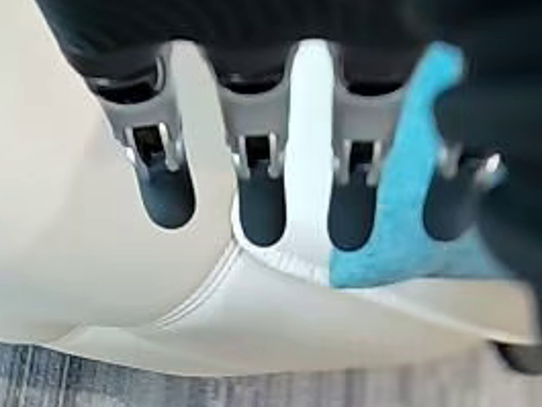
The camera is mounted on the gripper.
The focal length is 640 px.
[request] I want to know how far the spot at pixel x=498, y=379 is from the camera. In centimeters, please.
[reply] 113.1
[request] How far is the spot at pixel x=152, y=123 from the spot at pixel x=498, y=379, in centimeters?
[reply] 113.4
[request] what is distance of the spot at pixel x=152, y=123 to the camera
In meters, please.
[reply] 0.147
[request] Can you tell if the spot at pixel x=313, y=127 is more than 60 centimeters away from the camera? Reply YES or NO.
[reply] NO.
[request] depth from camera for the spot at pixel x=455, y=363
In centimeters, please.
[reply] 104.8
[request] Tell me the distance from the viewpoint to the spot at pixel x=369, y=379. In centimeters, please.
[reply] 90.3
